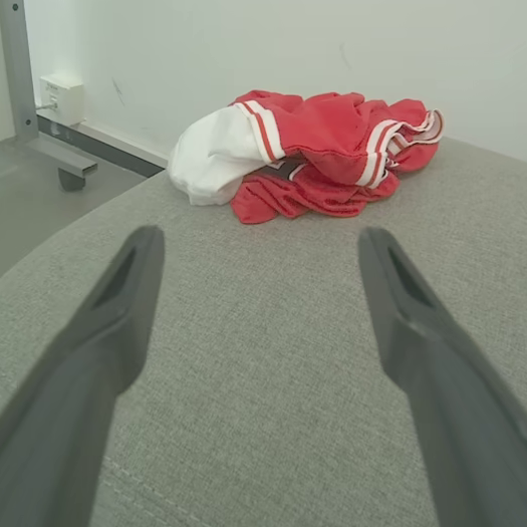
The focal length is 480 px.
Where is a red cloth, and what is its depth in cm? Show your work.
Position in the image: (338, 140)
Edge pixels: (335, 215), (338, 94)
Size in the image = √((338 - 335)² + (215 - 94)²) = 121 px
True size ≈ 8.6 cm
Distance from the camera = focal length · true size / size in the image = 480 · 8.6 / 121 = 34.1 cm
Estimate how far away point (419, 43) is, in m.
0.679
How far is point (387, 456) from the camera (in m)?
0.217
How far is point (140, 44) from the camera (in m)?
0.916
